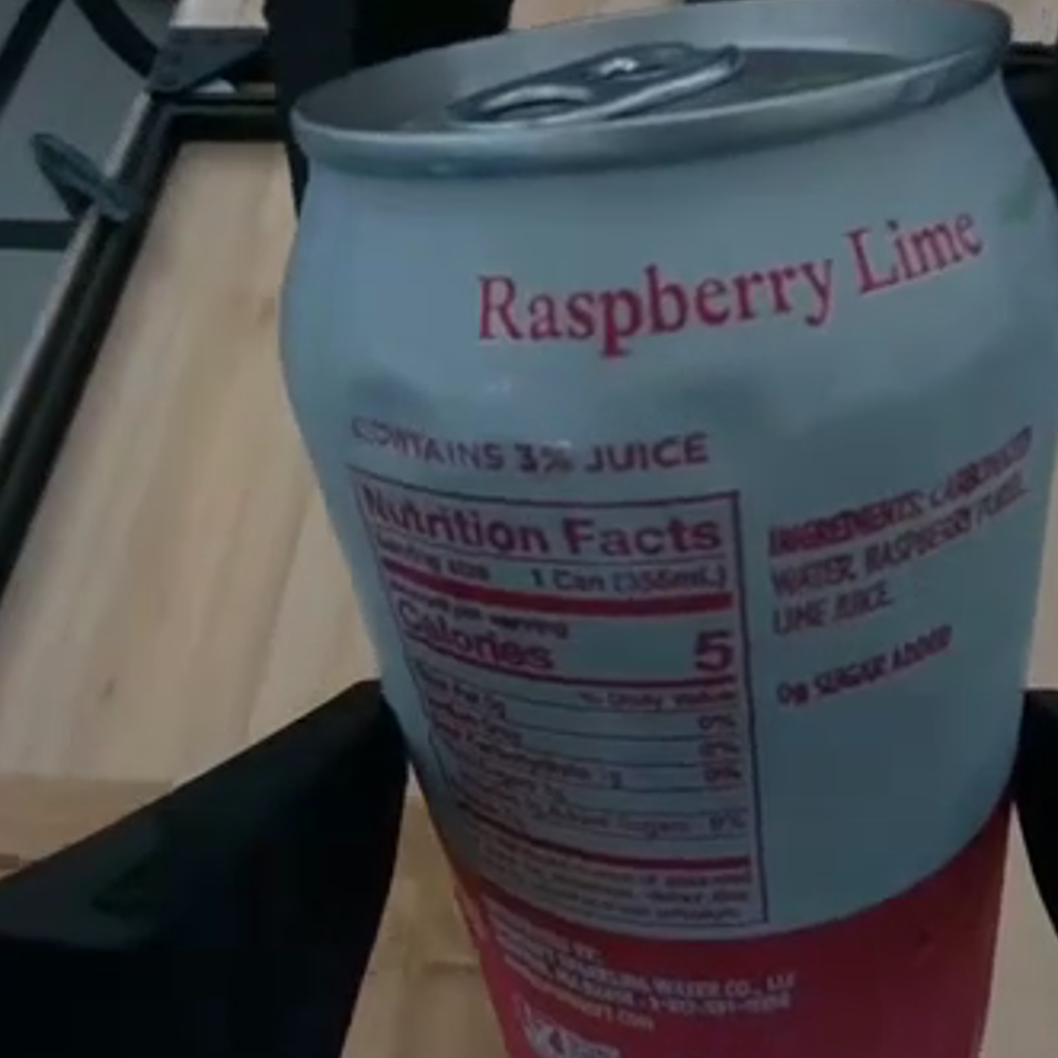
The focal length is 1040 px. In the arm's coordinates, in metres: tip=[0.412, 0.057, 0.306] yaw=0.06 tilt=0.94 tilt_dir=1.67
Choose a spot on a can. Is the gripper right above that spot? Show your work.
Can: at (698, 525)
Going straight down, the gripper lands at: (735, 742)
Error right in the image ≈ -0.003 m
Error up in the image ≈ -0.007 m (as if seen from straight overhead; perspective puts the point's pixel above the landing spot)
Image right, in the arm's axes = (cos(yaw), sin(yaw)) = (cos(0.06), sin(0.06)) = (0.998, 0.060)
Image up, in the arm's axes = (-sin(yaw), cos(yaw)) = (-0.060, 0.998)
Move = error right × image right + error up × image up = -0.003 × (0.998, 0.060) + (-0.007) × (-0.060, 0.998) = (-0.003, -0.007) m
Target = tip + move = (0.412, 0.057) + (-0.003, -0.007) = (0.409, 0.050) m
Length of the move = √((-0.003)² + (-0.007)²) = 0.008 m
Lined up (within 0.02 m)? 0.008 < 0.02, so yes
